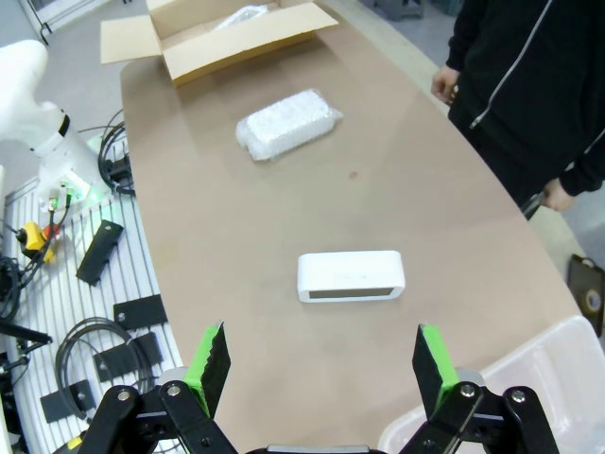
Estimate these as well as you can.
**From the image, estimate how long the bare white unwrapped clock really is. No need to be exact.**
133 millimetres

**closest to cam between the bare white unwrapped clock and the cardboard box?**
the bare white unwrapped clock

